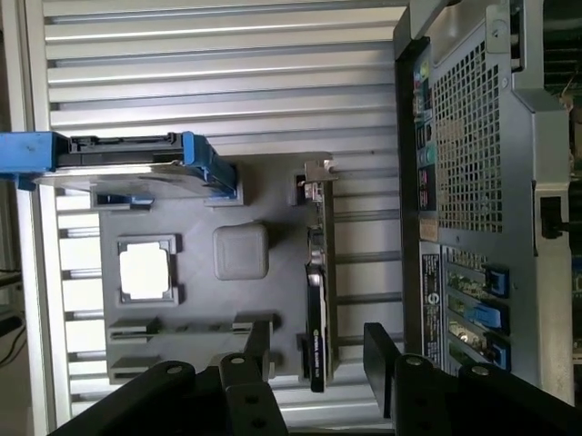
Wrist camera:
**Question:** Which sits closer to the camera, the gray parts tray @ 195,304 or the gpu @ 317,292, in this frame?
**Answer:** the gpu

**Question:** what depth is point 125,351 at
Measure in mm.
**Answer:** 330 millimetres

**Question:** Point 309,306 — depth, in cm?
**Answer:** 26.0 centimetres

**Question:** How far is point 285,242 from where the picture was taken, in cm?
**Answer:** 33.3 centimetres

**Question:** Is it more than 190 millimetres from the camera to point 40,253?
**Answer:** yes

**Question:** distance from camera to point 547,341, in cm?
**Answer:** 16.6 centimetres

